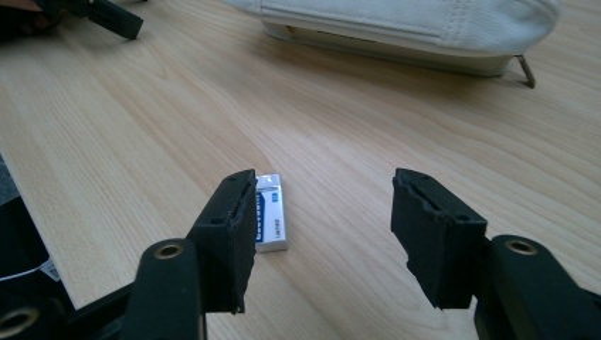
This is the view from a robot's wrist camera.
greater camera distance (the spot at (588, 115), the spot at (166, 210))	The spot at (588, 115)
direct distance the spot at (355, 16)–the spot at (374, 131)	7.3 centimeters
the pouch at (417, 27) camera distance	17.2 centimeters
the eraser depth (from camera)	15.9 centimeters
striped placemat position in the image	Not in the image
